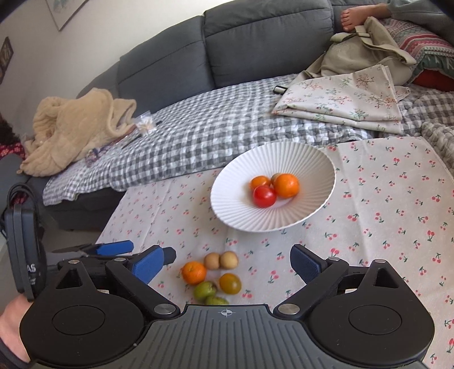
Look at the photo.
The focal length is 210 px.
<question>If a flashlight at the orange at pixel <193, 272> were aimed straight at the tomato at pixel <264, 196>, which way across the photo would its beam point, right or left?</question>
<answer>right</answer>
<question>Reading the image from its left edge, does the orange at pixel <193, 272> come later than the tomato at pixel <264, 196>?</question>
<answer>no</answer>
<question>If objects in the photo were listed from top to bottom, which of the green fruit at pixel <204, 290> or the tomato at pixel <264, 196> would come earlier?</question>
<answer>the tomato</answer>
